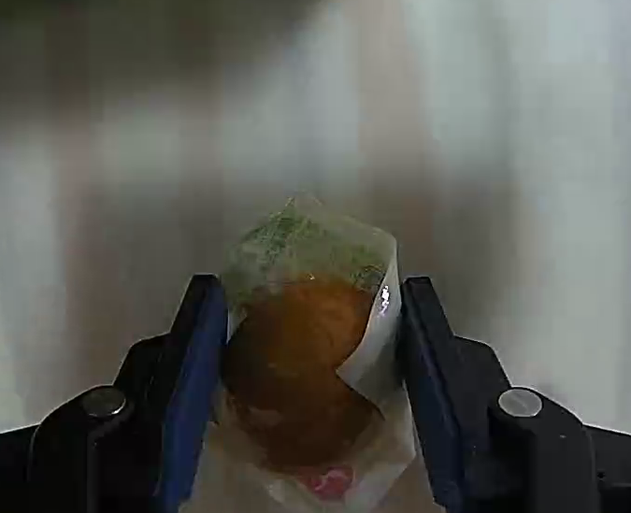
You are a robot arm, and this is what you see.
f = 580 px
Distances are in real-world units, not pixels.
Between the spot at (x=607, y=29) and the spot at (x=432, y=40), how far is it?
4.5 centimetres
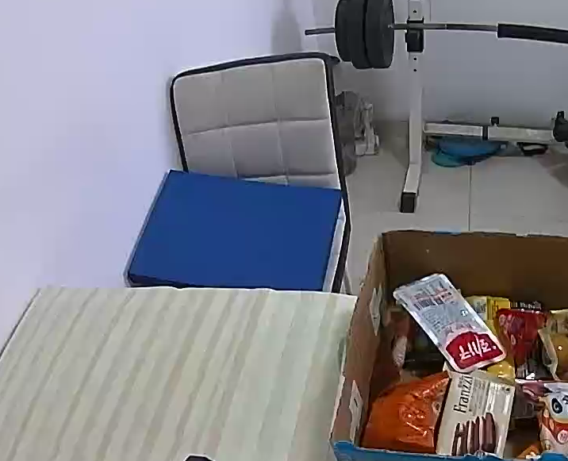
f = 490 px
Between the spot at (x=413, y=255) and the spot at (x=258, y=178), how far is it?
68.5 centimetres
